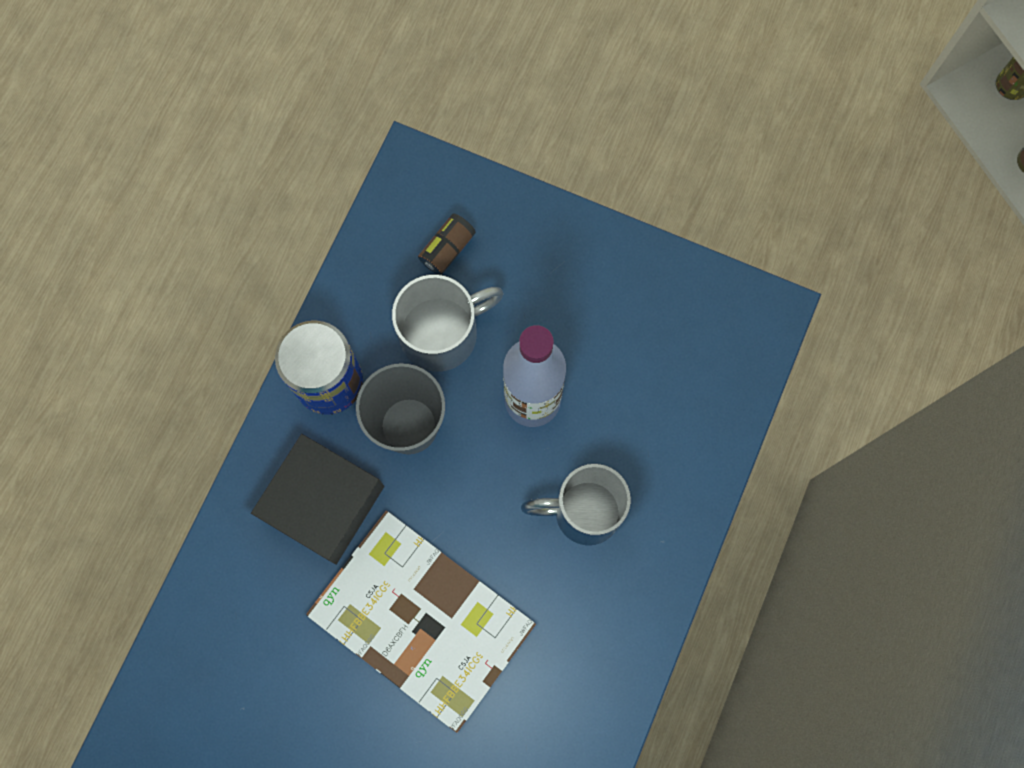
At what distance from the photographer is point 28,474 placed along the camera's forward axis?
210.8cm

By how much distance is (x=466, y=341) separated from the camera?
1.210 metres

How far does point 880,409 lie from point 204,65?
1.441 meters

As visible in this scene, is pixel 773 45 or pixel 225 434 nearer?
pixel 225 434

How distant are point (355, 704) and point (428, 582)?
142 millimetres

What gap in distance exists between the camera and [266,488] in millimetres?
1185

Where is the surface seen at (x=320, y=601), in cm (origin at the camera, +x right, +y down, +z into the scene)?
(-19.4, 22.0, 119.0)

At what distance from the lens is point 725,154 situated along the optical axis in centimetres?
224.7

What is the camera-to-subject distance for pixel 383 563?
3.932 ft

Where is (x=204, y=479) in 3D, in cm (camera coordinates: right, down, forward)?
(-55.0, 17.1, 210.5)

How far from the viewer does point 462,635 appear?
1182 millimetres

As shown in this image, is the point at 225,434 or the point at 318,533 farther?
the point at 225,434

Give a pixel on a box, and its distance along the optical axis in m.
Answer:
[318, 499], 1.181 m

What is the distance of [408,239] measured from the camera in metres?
1.300

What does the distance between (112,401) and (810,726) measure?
4.457ft

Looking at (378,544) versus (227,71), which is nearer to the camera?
(378,544)

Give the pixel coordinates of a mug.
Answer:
(439, 321)

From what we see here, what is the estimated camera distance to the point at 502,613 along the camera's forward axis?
3.893 feet

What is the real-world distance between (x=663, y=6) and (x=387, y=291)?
4.245 feet
